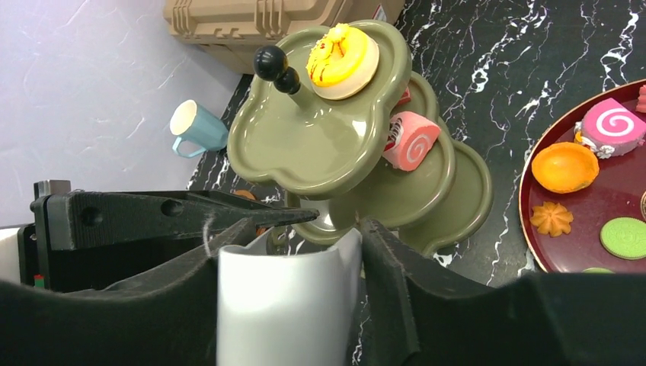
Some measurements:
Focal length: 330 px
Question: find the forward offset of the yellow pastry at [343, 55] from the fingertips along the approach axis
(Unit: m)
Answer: Approx. 0.192 meters

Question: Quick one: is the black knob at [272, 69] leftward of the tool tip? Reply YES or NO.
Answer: YES

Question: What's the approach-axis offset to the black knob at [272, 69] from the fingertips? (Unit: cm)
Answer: Approx. 16.4 centimeters

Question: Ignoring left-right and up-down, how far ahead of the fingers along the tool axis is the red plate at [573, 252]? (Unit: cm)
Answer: Approx. 9.7 centimeters

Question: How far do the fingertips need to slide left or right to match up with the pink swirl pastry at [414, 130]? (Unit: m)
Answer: 0.101 meters right

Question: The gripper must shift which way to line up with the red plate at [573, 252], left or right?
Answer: Right

